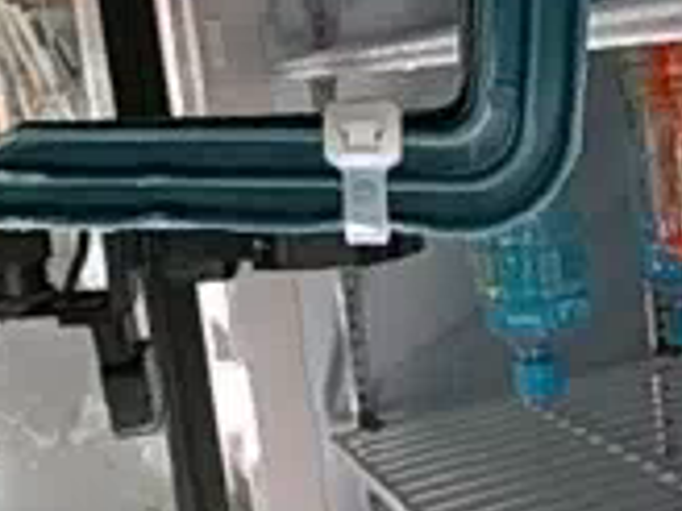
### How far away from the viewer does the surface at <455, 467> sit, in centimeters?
64.7 centimeters

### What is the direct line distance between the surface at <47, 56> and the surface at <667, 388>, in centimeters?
56.9 centimeters

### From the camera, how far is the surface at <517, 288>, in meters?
0.522 meters

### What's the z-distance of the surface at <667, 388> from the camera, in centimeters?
76.4 centimeters

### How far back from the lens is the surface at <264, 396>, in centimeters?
70.4 centimeters

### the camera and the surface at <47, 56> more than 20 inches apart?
Yep

